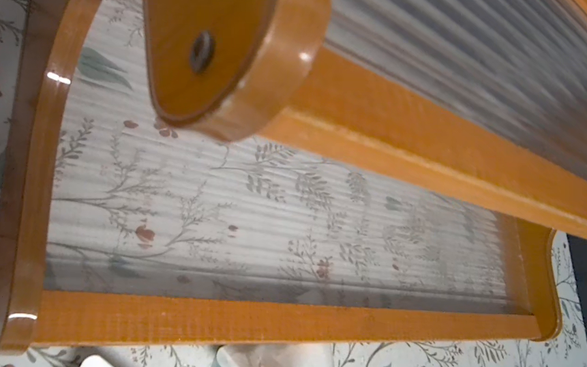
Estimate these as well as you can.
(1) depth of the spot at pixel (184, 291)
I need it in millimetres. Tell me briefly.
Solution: Depth: 239 mm.
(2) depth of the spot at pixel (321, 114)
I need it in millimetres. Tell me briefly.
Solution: Depth: 87 mm.
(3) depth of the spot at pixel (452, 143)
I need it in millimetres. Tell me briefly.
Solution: Depth: 124 mm.
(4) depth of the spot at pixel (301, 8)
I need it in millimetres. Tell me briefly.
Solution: Depth: 68 mm.
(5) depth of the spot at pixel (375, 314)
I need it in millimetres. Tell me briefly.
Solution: Depth: 314 mm.
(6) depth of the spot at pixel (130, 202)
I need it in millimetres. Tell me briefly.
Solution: Depth: 226 mm.
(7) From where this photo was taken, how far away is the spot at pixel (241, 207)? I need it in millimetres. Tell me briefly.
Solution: Depth: 279 mm.
